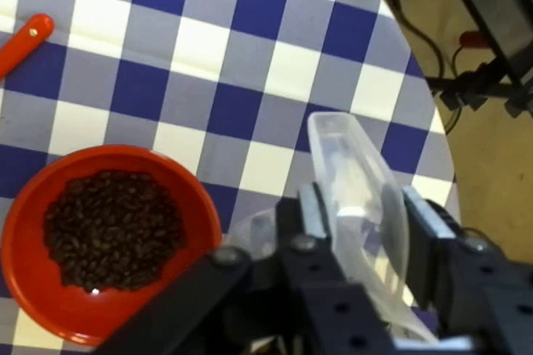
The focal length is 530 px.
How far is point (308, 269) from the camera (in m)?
0.118
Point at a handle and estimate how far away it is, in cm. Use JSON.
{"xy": [38, 28], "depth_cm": 40.9}
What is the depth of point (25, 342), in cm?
46.8
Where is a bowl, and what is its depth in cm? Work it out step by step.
Pixel: (83, 315)
Edge pixels: (17, 301), (180, 165)
Span in the image = √((180 − 17)² + (301 − 165)²) = 212 px
Actual span ≈ 16.0 cm
Depth = focal length × actual span / span in the image = 530 × 16.0 / 212 = 40.0 cm
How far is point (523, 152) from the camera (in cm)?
143.8
